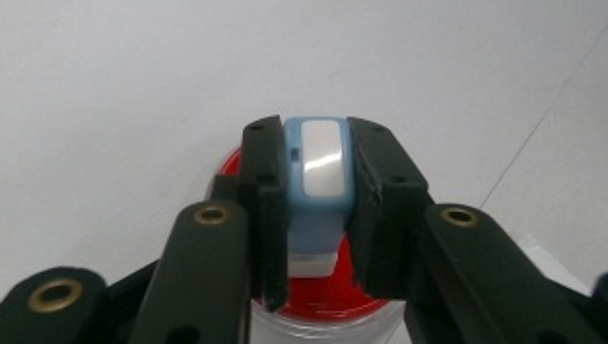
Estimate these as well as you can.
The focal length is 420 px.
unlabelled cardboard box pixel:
Can't see any unlabelled cardboard box
small light-blue stamp position in the image:
(317, 181)
